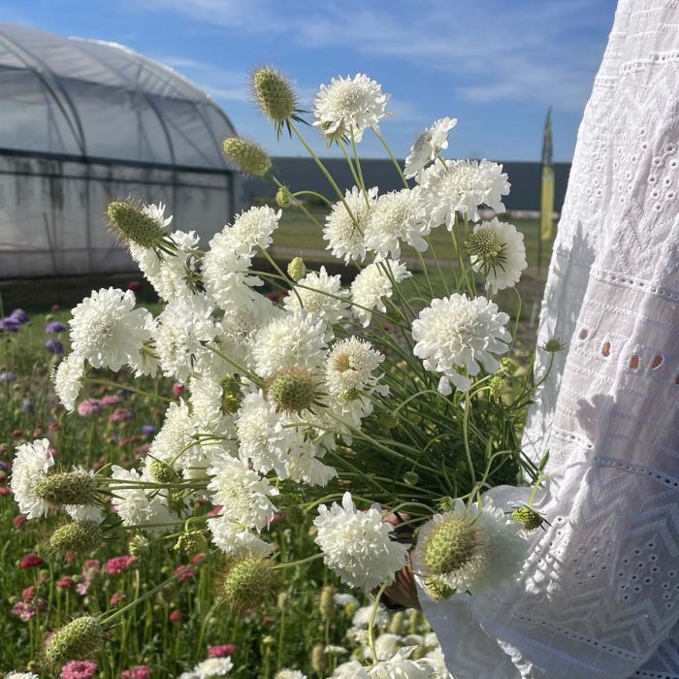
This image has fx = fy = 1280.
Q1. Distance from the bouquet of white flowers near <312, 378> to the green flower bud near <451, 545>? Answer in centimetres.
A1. 13.9 cm

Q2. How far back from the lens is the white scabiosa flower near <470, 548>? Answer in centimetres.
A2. 69.1 cm

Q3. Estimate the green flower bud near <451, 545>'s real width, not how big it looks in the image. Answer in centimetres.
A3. 3.3 cm

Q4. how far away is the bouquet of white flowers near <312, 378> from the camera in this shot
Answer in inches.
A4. 30.0 in

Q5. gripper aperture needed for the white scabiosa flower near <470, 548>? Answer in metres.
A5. 0.063 m

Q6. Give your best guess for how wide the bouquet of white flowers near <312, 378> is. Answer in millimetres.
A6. 349 mm

